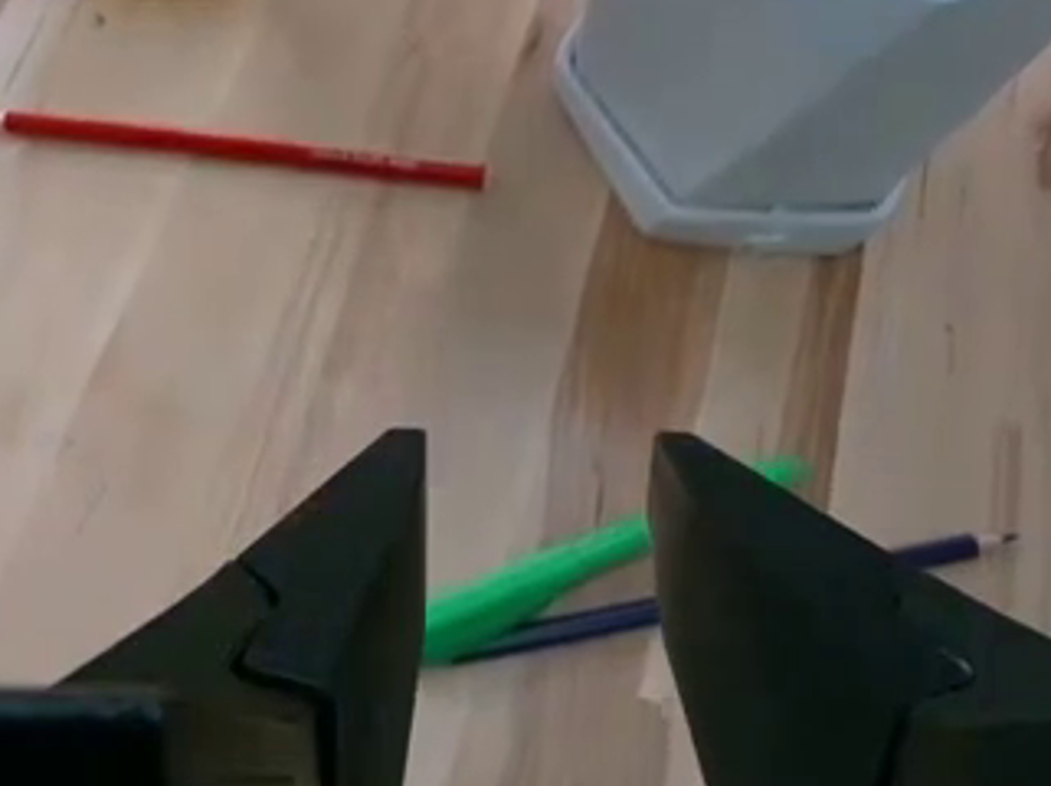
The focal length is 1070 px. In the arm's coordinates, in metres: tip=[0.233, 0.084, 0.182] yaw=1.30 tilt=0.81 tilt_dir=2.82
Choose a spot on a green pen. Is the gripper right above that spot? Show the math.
Green pen: at (505, 597)
Spot straight below the gripper: (458, 698)
Gap right in the image ≈ 0.013 m
Gap up in the image ≈ 0.025 m
Image right, in the arm's axes = (cos(yaw), sin(yaw)) = (cos(1.30), sin(1.30)) = (0.267, 0.964)
Image up, in the arm's axes = (-sin(yaw), cos(yaw)) = (-0.964, 0.267)
Move = gap right × image right + gap up × image up = 0.013 × (0.267, 0.964) + 0.025 × (-0.964, 0.267) = (-0.021, 0.019) m
Target = tip + move = (0.233, 0.084) + (-0.021, 0.019) = (0.212, 0.103) m
Distance to move = √((-0.021)² + 0.019²) = 0.028 m
Lined up (within 0.02 m)? 0.028 ≥ 0.02, so no
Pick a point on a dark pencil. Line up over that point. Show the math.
Dark pencil: at (630, 617)
Spot straight below the gripper: (458, 698)
Gap right in the image ≈ 0.048 m
Gap up in the image ≈ 0.022 m
Image right, in the arm's axes = (cos(yaw), sin(yaw)) = (cos(1.30), sin(1.30)) = (0.267, 0.964)
Image up, in the arm's axes = (-sin(yaw), cos(yaw)) = (-0.964, 0.267)
Move = gap right × image right + gap up × image up = 0.048 × (0.267, 0.964) + 0.022 × (-0.964, 0.267) = (-0.008, 0.052) m
Target = tip + move = (0.233, 0.084) + (-0.008, 0.052) = (0.225, 0.136) m
Distance to move = √((-0.008)² + 0.052²) = 0.053 m
Already lined up (within 0.02 m)? 0.053 ≥ 0.02, so no
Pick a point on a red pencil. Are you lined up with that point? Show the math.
Red pencil: at (158, 139)
Spot straight below the gripper: (458, 698)
Gap right in the image ≈ -0.100 m
Gap up in the image ≈ 0.172 m
Image right, in the arm's axes = (cos(yaw), sin(yaw)) = (cos(1.30), sin(1.30)) = (0.267, 0.964)
Image up, in the arm's axes = (-sin(yaw), cos(yaw)) = (-0.964, 0.267)
Move = gap right × image right + gap up × image up = -0.100 × (0.267, 0.964) + 0.172 × (-0.964, 0.267) = (-0.193, -0.050) m
Target = tip + move = (0.233, 0.084) + (-0.193, -0.050) = (0.040, 0.034) m
Distance to move = √((-0.193)² + (-0.050)²) = 0.199 m
Lined up (within 0.02 m)? 0.199 ≥ 0.02, so no
